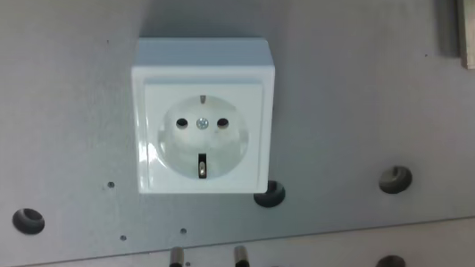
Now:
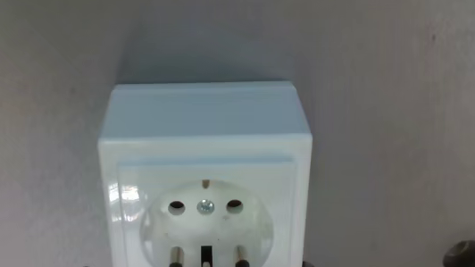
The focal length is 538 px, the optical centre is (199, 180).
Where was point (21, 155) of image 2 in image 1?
[68, 91]
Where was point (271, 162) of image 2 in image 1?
[247, 84]
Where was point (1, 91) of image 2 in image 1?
[56, 42]
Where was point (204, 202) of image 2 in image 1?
[201, 120]
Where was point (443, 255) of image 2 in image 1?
[378, 178]
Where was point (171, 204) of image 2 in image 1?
[178, 121]
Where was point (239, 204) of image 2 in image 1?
[226, 122]
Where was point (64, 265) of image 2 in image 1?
[94, 180]
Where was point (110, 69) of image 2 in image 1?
[135, 26]
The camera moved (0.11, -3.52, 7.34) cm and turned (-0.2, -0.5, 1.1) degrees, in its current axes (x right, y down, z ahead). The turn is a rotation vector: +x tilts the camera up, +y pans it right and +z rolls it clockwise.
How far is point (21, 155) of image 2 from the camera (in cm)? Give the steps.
Same point in image 1: (68, 91)
Lens distortion: small
Without the rotation = (68, 91) rotated by (0.2, 0.5, -1.1) degrees = (71, 92)
Disparity in y = 92 - 155 = -63 px
Pixels from centre = 92 - 180 = -88 px
Depth = (focal length * move down - pixels from centre * move ahead) / disparity = (538 * (-3.52) - (-88) * 7.34) / (-63) = (-1893.76 - (-645.92)) / (-63) = -1247.84 / (-63) = 19.8 cm
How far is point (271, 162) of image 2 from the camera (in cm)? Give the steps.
Same point in image 1: (247, 84)
Lens distortion: small
Without the rotation = (247, 84) rotated by (0.2, 0.5, -1.1) degrees = (250, 81)
Disparity in y = 81 - 162 = -81 px
Pixels from centre = 81 - 180 = -99 px
Depth = (focal length * move down - pixels from centre * move ahead) / disparity = (538 * (-3.52) - (-99) * 7.34) / (-81) = (-1893.76 - (-726.66)) / (-81) = -1167.1 / (-81) = 14.4 cm
